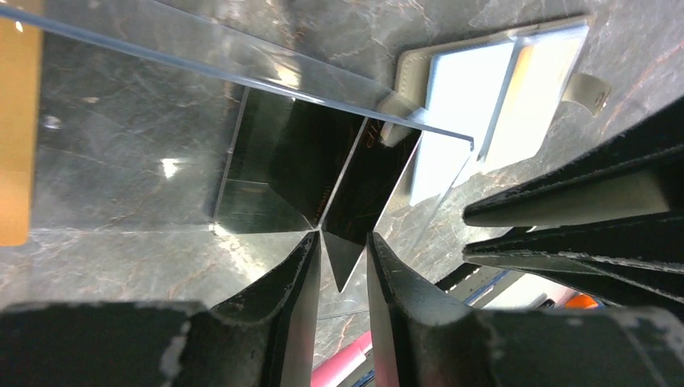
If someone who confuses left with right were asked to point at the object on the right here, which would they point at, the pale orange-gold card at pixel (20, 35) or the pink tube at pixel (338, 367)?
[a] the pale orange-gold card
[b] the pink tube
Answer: [a]
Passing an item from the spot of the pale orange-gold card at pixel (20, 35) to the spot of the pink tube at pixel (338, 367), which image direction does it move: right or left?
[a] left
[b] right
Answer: [b]
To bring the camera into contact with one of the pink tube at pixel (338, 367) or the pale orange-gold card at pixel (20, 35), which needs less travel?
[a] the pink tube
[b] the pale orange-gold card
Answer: [b]
